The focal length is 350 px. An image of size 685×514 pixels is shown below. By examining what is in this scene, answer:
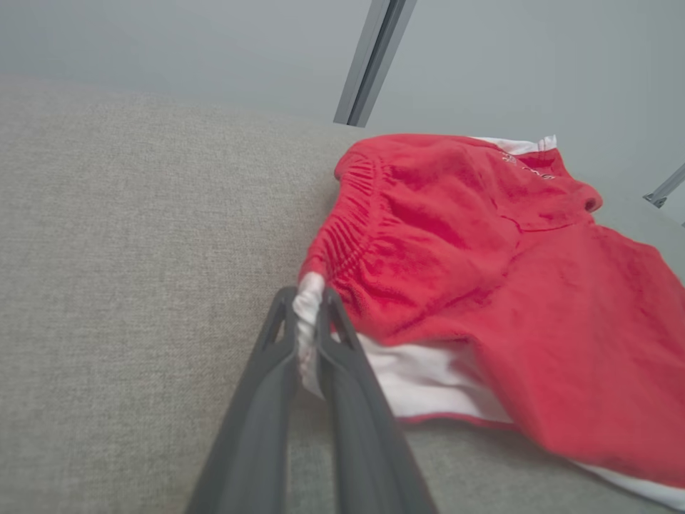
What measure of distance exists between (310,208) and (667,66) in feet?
3.234

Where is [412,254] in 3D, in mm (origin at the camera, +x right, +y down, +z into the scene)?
(26, -1, 131)

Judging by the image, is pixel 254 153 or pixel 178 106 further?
pixel 178 106

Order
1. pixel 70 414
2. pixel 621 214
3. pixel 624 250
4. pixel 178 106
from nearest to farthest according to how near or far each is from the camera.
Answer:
pixel 70 414 < pixel 624 250 < pixel 178 106 < pixel 621 214

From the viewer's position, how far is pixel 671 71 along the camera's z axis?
2.581 ft

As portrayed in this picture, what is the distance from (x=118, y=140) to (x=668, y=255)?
0.499 metres

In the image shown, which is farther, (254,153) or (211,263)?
(254,153)

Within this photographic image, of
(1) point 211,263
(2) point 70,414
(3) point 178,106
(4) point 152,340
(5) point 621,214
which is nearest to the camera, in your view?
(2) point 70,414

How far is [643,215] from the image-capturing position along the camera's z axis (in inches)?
17.98

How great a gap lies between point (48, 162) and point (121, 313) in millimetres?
107

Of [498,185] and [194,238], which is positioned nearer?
[194,238]

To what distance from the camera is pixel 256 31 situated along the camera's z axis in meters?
0.504

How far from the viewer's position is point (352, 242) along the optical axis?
0.431 ft

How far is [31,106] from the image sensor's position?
0.665ft

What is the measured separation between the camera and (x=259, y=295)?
0.149 meters

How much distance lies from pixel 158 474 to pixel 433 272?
11.0 cm

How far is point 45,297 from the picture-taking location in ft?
0.383

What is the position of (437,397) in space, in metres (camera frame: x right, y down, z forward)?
(0.032, 0.048, 0.118)

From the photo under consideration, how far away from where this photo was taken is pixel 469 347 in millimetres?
124

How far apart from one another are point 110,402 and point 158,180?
12.2cm

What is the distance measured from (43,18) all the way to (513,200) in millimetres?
583

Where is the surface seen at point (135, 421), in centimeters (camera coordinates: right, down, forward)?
(-6.4, 5.2, 10.1)

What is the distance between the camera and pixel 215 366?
0.121m
